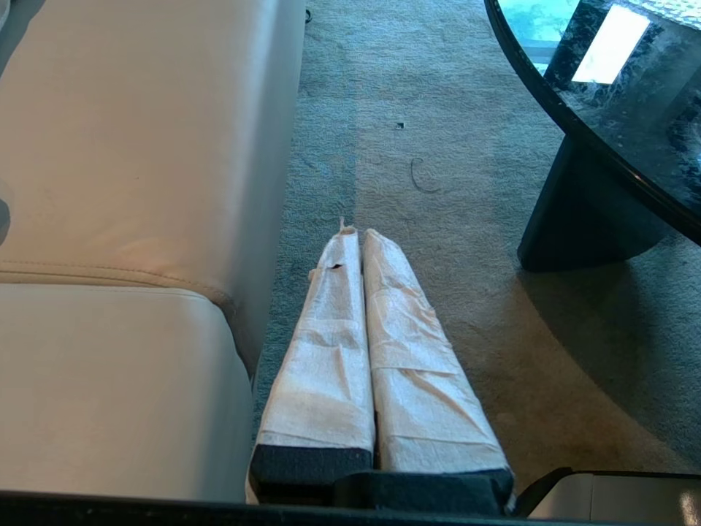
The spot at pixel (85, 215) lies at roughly 0.353m from the camera.
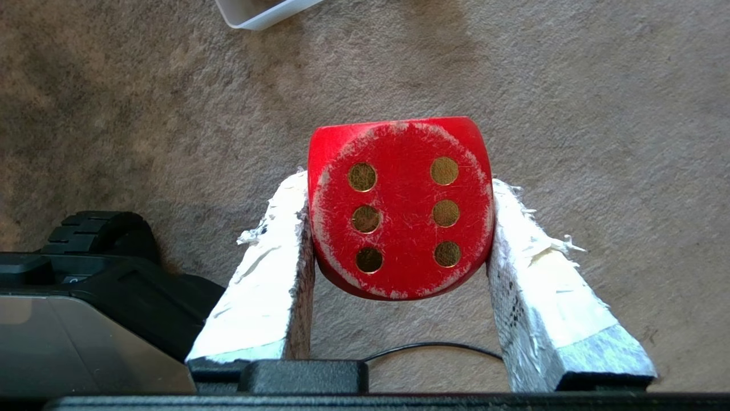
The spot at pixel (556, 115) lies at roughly 0.479m from the camera.
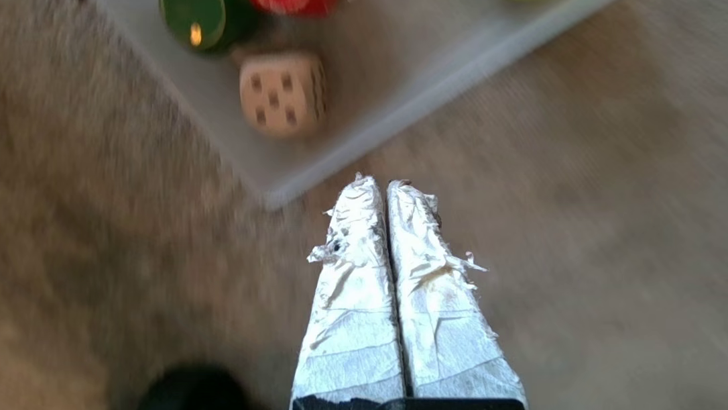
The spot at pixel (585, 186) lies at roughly 0.339m from the camera.
